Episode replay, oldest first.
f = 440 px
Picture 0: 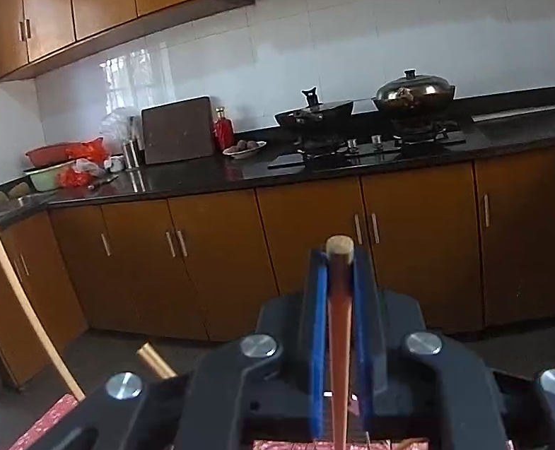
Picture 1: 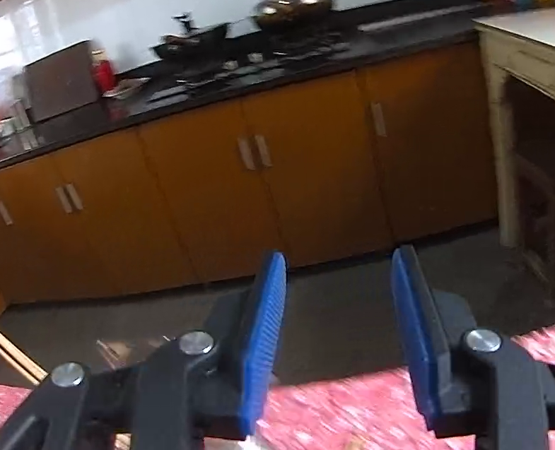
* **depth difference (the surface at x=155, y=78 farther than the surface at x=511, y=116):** 0.64 meters.
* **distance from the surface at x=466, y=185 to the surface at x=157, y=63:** 1.38 meters.
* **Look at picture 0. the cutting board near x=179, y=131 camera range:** 2.09 meters.
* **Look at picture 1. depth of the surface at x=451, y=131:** 1.29 meters.
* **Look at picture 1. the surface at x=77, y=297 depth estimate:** 1.80 meters.
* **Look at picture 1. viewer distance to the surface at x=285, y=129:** 1.32 meters.
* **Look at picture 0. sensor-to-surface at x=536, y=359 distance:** 1.27 meters.
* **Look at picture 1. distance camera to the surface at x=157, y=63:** 1.78 meters.
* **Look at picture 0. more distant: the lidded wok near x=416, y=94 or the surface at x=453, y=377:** The lidded wok near x=416, y=94.
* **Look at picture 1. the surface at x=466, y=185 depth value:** 1.38 meters.
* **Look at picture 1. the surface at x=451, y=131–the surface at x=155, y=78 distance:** 1.25 meters.
